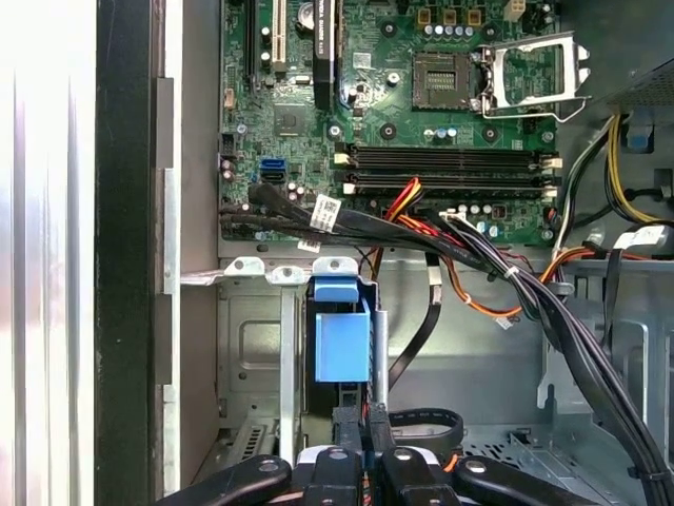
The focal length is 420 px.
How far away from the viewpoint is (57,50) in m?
0.306

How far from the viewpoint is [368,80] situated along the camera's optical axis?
301 mm

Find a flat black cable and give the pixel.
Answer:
[424,328]

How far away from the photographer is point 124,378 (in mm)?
140

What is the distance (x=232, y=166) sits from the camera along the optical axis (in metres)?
0.294

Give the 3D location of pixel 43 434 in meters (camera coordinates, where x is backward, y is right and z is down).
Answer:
(-0.309, -0.218, 0.133)

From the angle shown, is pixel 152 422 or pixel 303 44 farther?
pixel 303 44

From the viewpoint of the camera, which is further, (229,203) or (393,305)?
(393,305)

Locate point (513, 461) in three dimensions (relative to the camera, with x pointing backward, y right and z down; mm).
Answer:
(-286, 123, 141)

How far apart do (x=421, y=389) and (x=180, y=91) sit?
0.872 ft

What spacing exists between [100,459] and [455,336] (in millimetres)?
251

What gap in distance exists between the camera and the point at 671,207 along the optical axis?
317 millimetres

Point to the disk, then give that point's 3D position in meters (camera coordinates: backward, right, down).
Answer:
[342, 344], at (-0.160, 0.003, 0.033)

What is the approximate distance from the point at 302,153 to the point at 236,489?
24.3cm

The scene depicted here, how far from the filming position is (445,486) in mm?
91

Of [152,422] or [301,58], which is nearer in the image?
[152,422]

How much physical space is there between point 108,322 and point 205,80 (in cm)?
18.2

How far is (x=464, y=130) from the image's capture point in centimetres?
30.4

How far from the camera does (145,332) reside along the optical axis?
0.461 feet
